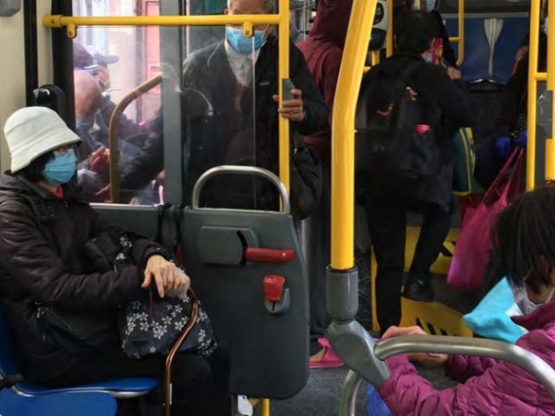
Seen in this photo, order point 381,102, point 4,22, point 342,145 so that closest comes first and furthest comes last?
point 342,145 < point 4,22 < point 381,102

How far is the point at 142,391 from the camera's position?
292cm

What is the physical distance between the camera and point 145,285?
9.73 ft

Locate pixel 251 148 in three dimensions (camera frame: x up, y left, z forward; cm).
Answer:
(21, 9, 366)

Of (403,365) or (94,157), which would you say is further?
(94,157)

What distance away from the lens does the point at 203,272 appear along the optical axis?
348 centimetres

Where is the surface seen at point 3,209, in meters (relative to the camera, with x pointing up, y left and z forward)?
(-0.01, 0.78, 2.96)

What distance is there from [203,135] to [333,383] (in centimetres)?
127

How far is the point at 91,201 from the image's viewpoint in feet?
12.4

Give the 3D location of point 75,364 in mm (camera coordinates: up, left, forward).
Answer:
(-445, 575, 2966)

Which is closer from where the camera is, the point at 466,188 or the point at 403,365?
the point at 403,365

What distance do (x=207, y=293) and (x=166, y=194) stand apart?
43 cm

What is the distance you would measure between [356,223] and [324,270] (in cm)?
45

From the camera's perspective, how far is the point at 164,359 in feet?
9.84

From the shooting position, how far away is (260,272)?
3.42m

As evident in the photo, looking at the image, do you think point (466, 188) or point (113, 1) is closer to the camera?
point (113, 1)

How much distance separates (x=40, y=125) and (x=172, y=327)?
695 millimetres

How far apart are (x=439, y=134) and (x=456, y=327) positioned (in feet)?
2.94

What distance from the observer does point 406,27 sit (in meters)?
4.33

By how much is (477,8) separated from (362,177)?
2.82 m

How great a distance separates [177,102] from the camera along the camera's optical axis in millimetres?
3654

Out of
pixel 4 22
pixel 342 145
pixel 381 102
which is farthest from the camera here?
pixel 381 102

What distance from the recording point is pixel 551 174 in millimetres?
2813
